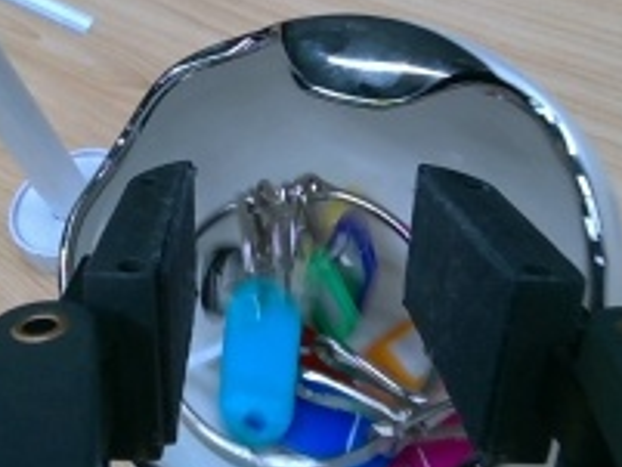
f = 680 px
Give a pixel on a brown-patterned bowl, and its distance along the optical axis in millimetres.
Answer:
Not in the image.
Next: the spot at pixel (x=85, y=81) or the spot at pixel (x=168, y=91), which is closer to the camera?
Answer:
The spot at pixel (x=168, y=91).
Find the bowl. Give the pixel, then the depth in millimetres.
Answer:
(x=555, y=137), 141 millimeters
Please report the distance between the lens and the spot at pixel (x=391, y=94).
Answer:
About 140 millimeters.
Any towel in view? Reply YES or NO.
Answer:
NO.
